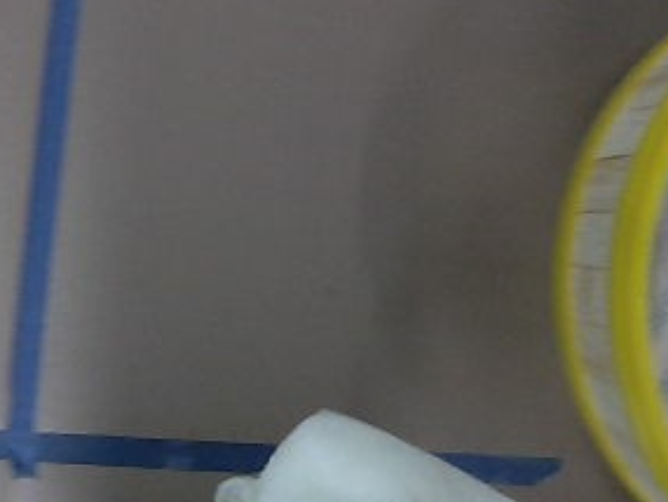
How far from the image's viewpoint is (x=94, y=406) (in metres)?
0.374

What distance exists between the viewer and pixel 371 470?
17.4cm

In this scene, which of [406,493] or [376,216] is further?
[376,216]

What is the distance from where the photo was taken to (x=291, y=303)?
37.9cm

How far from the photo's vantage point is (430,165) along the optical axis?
1.248 ft

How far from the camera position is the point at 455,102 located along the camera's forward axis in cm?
38.0

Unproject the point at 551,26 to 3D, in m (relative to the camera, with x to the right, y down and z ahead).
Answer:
(0.077, -0.079, 0.381)

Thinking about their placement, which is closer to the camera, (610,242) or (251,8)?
(610,242)

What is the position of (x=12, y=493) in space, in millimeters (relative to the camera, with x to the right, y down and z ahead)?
(-109, 82, 372)

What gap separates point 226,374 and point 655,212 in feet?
0.520

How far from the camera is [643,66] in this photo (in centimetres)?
35.7

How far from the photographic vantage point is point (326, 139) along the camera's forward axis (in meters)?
0.377

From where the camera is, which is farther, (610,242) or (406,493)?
(610,242)

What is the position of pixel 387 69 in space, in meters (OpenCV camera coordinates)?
(0.019, -0.064, 0.378)

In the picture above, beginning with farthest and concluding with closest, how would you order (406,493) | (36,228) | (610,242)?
(36,228), (610,242), (406,493)

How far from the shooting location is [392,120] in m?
0.379

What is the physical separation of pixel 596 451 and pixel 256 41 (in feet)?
0.615

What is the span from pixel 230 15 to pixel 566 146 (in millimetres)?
126

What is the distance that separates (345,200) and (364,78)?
0.141 feet

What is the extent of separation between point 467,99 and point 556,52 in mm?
36

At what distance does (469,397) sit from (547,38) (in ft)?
0.424

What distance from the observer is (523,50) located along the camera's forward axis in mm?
381

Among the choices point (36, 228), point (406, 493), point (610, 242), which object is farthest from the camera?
point (36, 228)
